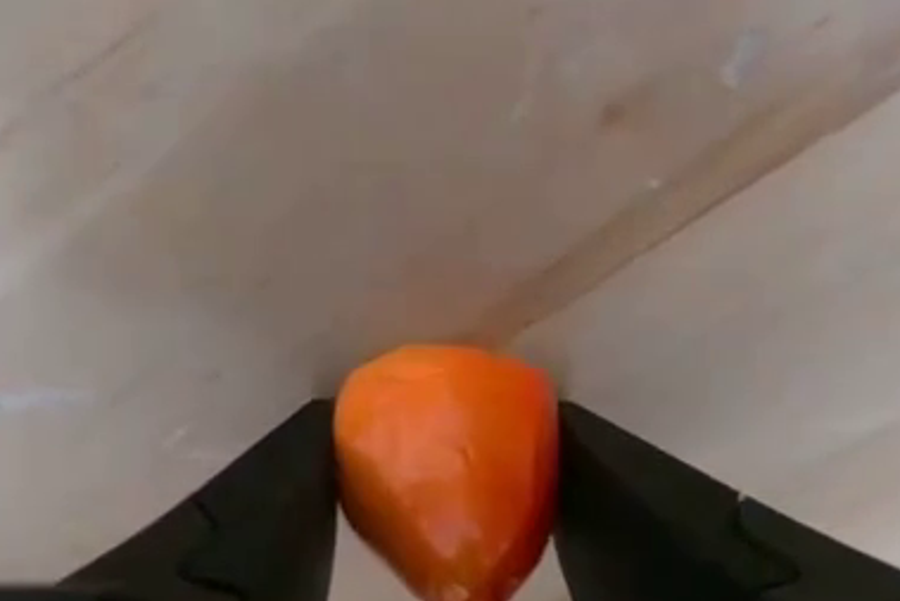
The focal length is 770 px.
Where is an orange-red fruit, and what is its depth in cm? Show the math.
Pixel: (445, 473)
Edges: (359, 536), (549, 536)
Size in pixels = 549 - 359 = 190 px
Actual size ≈ 2.2 cm
Depth = focal length · actual size / size in pixels = 770 · 2.2 / 190 = 8.9 cm
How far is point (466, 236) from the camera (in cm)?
9.8
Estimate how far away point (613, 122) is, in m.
0.09
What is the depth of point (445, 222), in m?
0.10
